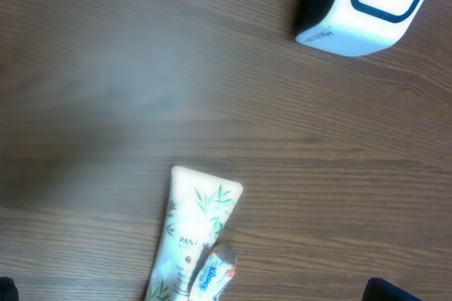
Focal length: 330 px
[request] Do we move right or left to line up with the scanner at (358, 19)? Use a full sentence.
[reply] From the hand's current position, the scanner at (358, 19) is to the right.
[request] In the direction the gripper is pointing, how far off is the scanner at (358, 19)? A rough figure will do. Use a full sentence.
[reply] In the gripper's forward direction, the gap from the tips to the scanner at (358, 19) measures 10 inches.
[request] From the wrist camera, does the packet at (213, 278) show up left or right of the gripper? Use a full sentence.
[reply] In the photo, the packet at (213, 278) is found to the right of the gripper.
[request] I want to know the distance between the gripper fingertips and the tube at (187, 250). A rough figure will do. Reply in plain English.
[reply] Straight-line range from the fingertips to the tube at (187, 250): 9 inches.
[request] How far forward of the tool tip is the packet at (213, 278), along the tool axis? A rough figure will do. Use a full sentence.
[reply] In the pointing direction, the distance still to close between the jaws and the packet at (213, 278) is 7 inches.
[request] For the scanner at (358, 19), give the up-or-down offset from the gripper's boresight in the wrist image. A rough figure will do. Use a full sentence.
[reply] The vertical component of the scanner at (358, 19)'s offset from the gripper axis, in the wrist image, is 3 inches up.
